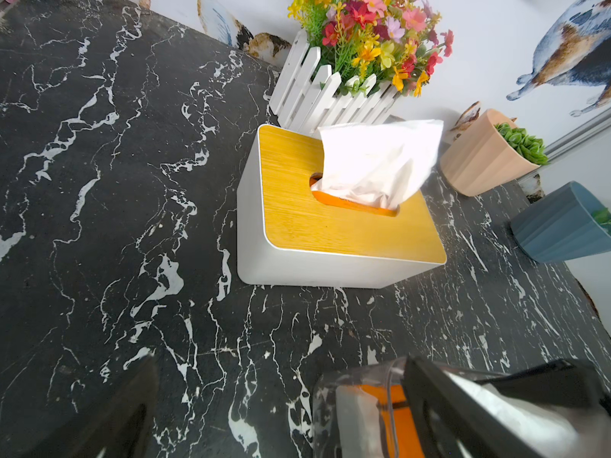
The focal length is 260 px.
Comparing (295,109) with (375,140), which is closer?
(375,140)

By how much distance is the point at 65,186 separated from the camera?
22.2cm

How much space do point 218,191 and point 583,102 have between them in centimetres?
87.4

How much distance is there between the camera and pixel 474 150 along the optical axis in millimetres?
522

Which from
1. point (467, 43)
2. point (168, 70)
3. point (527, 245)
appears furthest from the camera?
point (527, 245)

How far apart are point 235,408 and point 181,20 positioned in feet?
1.783

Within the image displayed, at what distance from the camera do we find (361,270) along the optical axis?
26.5cm

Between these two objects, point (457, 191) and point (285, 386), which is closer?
point (285, 386)

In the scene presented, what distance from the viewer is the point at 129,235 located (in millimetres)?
231

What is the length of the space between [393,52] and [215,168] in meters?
0.268

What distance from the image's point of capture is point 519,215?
61.2cm

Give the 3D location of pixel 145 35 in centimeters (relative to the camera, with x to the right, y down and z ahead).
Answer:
(-24.0, -27.3, 35.9)

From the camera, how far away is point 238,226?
284 millimetres

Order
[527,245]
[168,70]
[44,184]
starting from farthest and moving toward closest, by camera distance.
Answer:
[527,245], [168,70], [44,184]

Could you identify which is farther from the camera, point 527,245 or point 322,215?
point 527,245

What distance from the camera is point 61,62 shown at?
0.274 m

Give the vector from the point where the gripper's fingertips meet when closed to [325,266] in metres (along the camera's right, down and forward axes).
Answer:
(0.026, -0.015, 0.149)

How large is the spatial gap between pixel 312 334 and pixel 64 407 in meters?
0.207

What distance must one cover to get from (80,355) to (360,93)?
40.7 centimetres

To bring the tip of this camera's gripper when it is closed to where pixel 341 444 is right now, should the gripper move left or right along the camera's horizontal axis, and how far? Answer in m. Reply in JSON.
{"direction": "right", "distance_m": 0.035}

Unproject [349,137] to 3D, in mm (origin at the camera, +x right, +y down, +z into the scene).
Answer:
(36, -72, 218)

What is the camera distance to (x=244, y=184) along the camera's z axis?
0.272m

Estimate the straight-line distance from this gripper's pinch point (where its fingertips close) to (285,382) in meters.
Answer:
0.171

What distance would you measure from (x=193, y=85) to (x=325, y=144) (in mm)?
264

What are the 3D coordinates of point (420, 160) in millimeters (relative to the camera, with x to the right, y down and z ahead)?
(107, -61, 250)

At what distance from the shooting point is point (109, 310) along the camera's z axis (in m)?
0.200

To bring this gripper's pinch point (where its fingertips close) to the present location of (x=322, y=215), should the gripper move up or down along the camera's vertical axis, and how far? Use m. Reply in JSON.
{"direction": "up", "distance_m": 0.060}
